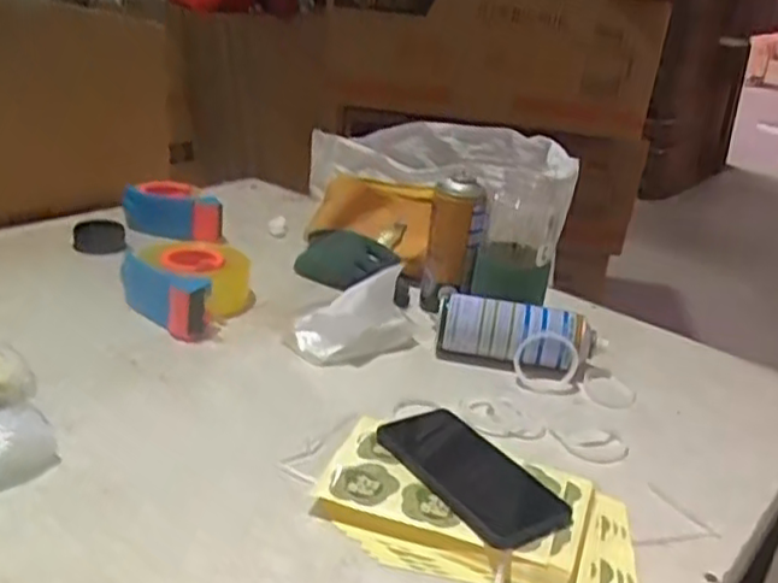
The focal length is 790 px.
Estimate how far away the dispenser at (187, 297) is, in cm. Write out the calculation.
Edge pixels: (123, 291), (252, 291)
Physical size ≈ 14.9 cm
Apparent size = 252 - 123 = 129 px
Depth = focal length · physical size / apparent size = 790 · 14.9 / 129 = 91.2 cm
